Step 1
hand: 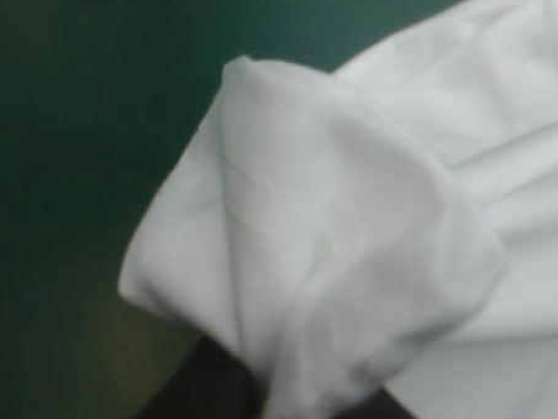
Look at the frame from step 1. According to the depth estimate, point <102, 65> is 26 cm from the camera.
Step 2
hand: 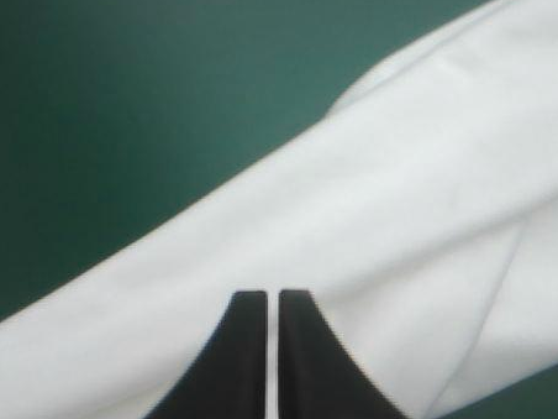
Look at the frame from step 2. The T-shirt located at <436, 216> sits 24 cm from the camera.
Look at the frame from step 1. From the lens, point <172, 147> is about 25 cm away.
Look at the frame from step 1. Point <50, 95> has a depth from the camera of 26 cm.
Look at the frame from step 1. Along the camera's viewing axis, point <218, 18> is 25 cm out.
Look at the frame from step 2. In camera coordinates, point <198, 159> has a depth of 26 cm.
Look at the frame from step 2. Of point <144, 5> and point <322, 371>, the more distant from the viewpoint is point <144, 5>.
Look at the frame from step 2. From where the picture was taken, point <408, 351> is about 24 cm away.
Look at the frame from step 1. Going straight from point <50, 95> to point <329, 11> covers 12 cm.
